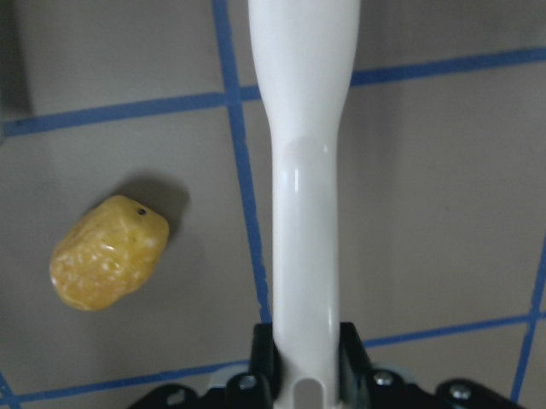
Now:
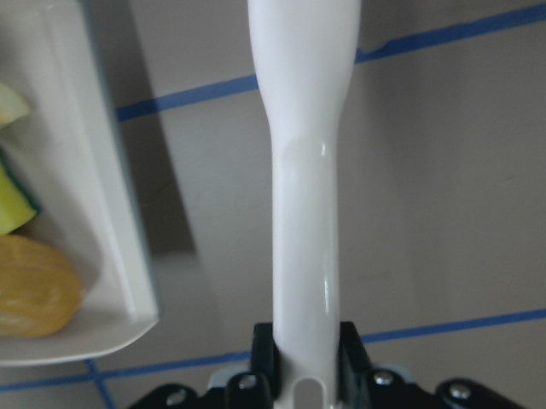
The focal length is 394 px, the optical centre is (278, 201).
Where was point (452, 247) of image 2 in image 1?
[392, 269]
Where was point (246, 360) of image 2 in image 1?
[183, 377]
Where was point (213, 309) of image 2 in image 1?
[150, 328]
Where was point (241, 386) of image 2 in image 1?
on the gripper
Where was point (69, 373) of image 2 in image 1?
out of view
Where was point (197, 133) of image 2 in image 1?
[143, 146]
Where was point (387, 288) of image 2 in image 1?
hidden
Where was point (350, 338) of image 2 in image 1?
on the gripper
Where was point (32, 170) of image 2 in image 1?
out of view
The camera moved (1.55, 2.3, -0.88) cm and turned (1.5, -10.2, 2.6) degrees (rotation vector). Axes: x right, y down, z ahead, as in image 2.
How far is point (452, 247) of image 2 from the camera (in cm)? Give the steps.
Same point in image 1: (392, 269)
Lens distortion: small
With the camera's turn undone = (392, 269) rotated by (-1.5, 10.2, -2.6) degrees = (477, 278)
Parallax in y = 278 - 247 = 31 px
Pixels from centre = 278 - 201 = 77 px
Depth = (focal length * move down - pixels from centre * move ahead) / parallax = (394 * 2.3 - 77 * (-0.88)) / 31 = (906.2 - (-67.76)) / 31 = 973.96 / 31 = 31.4 cm
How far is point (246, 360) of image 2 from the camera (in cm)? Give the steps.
Same point in image 1: (183, 377)
Lens distortion: small
With the camera's turn undone = (183, 377) rotated by (-1.5, 10.2, -2.6) degrees = (262, 388)
Parallax in y = 388 - 360 = 28 px
Pixels from centre = 388 - 201 = 187 px
Depth = (focal length * move down - pixels from centre * move ahead) / parallax = (394 * 2.3 - 187 * (-0.88)) / 28 = (906.2 - (-164.56)) / 28 = 1070.76 / 28 = 38.2 cm
